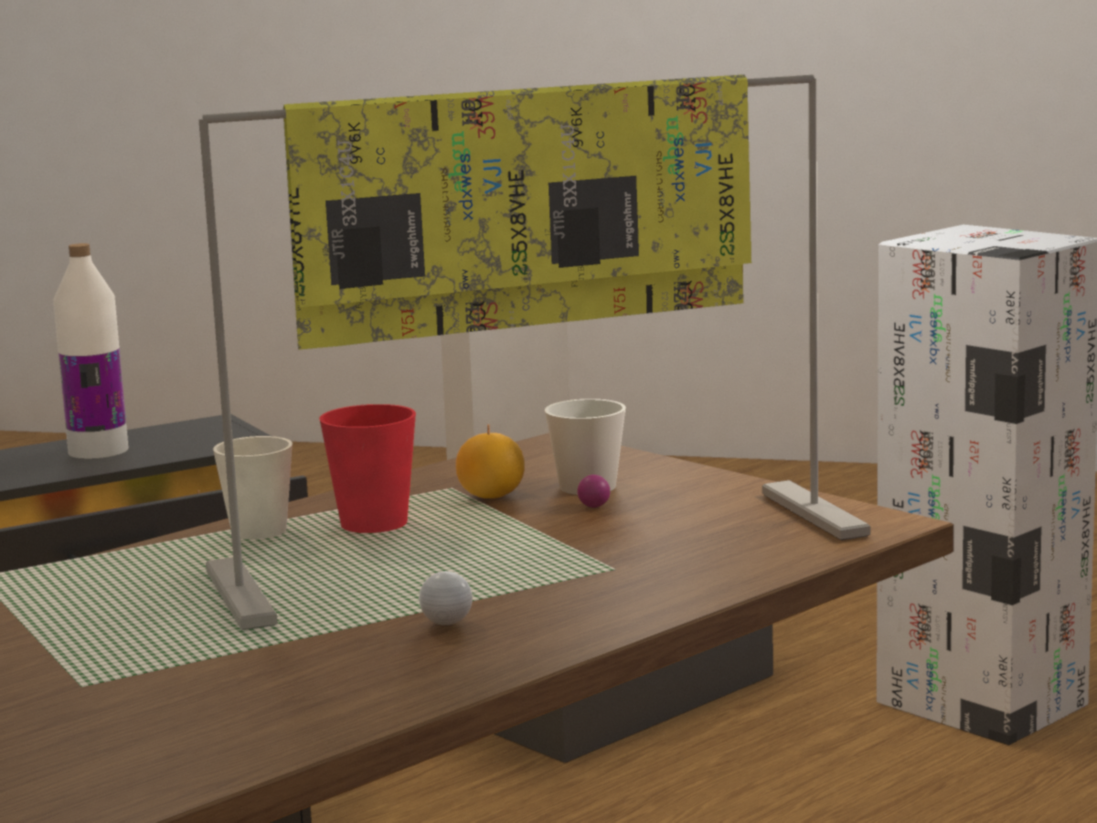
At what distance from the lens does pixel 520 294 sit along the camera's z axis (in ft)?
5.51

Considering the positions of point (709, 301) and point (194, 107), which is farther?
point (194, 107)

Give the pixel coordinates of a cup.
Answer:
[585, 440]

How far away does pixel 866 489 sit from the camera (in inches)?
190.36

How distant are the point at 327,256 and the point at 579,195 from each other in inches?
8.77

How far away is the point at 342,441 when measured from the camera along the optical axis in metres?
1.78

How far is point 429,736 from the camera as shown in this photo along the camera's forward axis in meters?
1.38

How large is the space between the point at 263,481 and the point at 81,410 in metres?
1.17

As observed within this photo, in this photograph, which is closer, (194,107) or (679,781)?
(679,781)

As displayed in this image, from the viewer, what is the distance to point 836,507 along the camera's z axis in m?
1.80

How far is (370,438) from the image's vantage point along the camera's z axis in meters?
1.78

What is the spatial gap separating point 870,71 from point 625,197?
10.843 ft

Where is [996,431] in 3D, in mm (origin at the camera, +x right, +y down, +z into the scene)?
(736, 32, 3212)

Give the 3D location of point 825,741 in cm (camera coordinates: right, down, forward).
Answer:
(47.8, 56.7, 336.8)

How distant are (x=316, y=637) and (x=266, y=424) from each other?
13.185 feet

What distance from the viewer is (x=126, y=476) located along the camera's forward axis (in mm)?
2819

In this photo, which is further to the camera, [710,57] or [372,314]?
[710,57]

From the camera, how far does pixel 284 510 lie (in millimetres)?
1816
